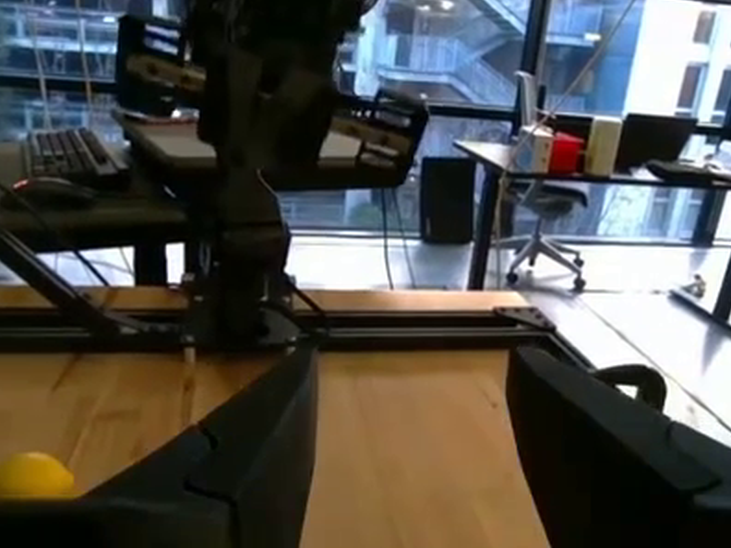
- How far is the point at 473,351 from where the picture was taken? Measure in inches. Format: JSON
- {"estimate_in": 27.9}
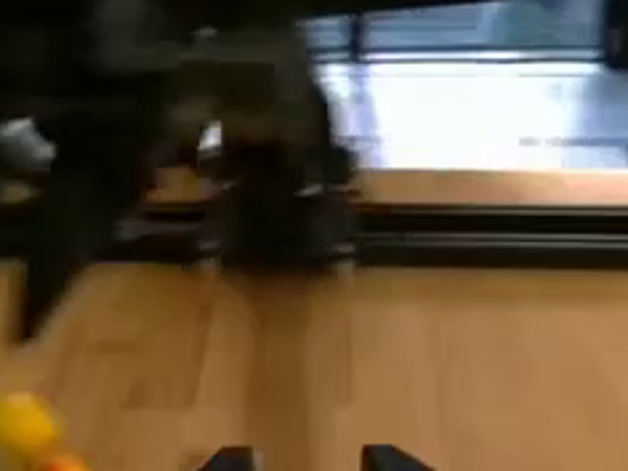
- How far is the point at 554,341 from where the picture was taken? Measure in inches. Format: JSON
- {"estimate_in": 23.7}
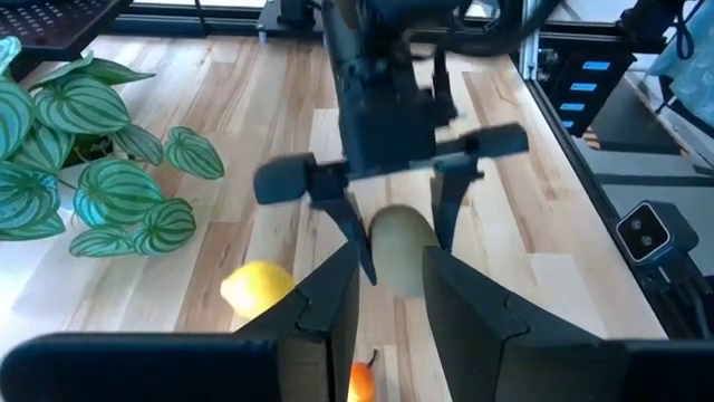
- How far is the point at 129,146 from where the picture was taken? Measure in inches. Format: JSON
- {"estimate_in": 11.9}
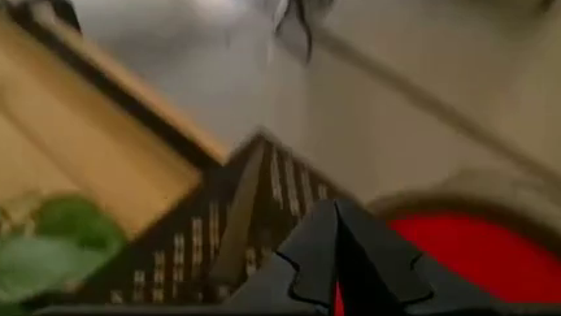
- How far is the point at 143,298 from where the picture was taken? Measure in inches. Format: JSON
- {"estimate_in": 10.0}
